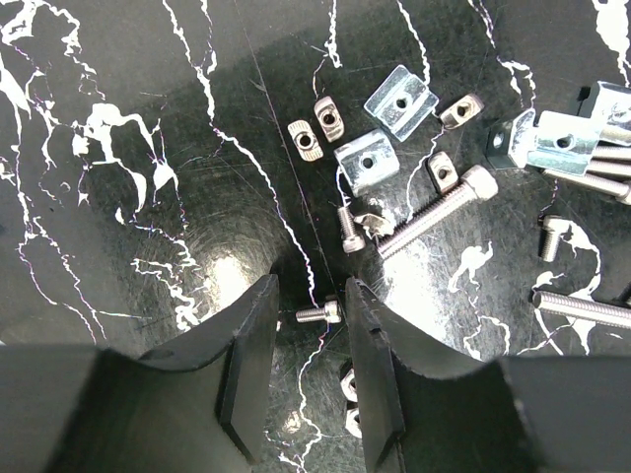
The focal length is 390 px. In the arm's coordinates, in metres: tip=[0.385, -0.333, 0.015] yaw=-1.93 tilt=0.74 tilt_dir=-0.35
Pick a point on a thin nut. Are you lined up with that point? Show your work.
Thin nut: at (303, 137)
Where the gripper would land if lowered straight down: (312, 287)
Gap right in the picture ~ -0.004 m
Gap up in the picture ~ 0.058 m
Picture right, in the arm's axes = (cos(yaw), sin(yaw)) = (cos(-1.93), sin(-1.93)) = (-0.352, -0.936)
Picture up, in the arm's axes = (-sin(yaw), cos(yaw)) = (0.936, -0.352)
Move = gap right * picture right + gap up * picture up = -0.004 * (-0.352, -0.936) + 0.058 * (0.936, -0.352) = (0.056, -0.017) m
Goal = tip + move = (0.385, -0.333) + (0.056, -0.017) = (0.441, -0.350) m
Length of the move = sqrt(0.056**2 + (-0.017)**2) = 0.059 m
Lined up (within 0.02 m)? 0.059 >= 0.02, so no
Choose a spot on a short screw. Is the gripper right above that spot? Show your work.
Short screw: at (353, 241)
Where the gripper would land if lowered straight down: (312, 287)
Gap right in the picture ~ 0.015 m
Gap up in the picture ~ 0.020 m
Picture right, in the arm's axes = (cos(yaw), sin(yaw)) = (cos(-1.93), sin(-1.93)) = (-0.352, -0.936)
Picture up, in the arm's axes = (-sin(yaw), cos(yaw)) = (0.936, -0.352)
Move = gap right * picture right + gap up * picture up = 0.015 * (-0.352, -0.936) + 0.020 * (0.936, -0.352) = (0.013, -0.021) m
Goal = tip + move = (0.385, -0.333) + (0.013, -0.021) = (0.398, -0.354) m
Length of the move = sqrt(0.013**2 + (-0.021)**2) = 0.025 m
Lined up (within 0.02 m)? 0.025 >= 0.02, so no
